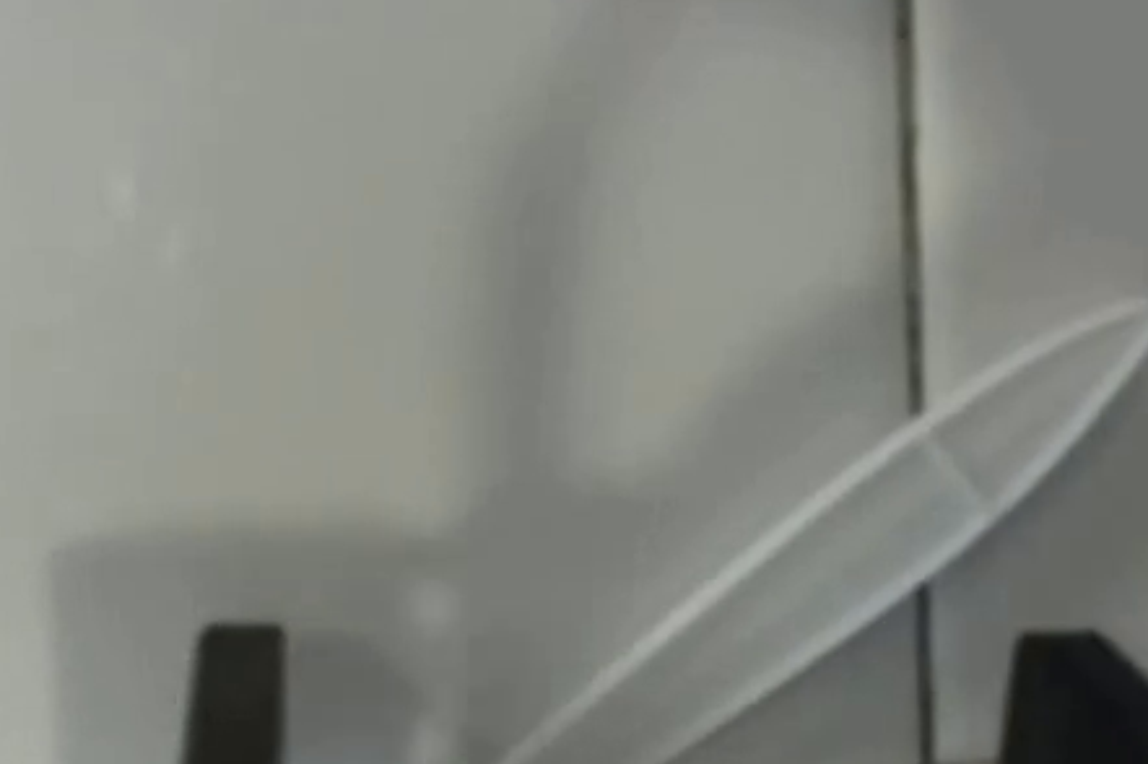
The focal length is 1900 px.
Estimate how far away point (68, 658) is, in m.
0.171
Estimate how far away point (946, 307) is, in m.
0.166
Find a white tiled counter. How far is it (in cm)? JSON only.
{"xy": [94, 235], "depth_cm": 15.9}
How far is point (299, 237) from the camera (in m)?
0.160
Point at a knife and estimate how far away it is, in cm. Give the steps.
Location: (757, 645)
Edge pixels: (713, 577), (791, 681)
Size in the image = √((791 − 713)² + (681 − 577)²) = 130 px
True size ≈ 1.3 cm
Depth = focal length × true size / size in the image = 1900 × 1.3 / 130 = 19.0 cm
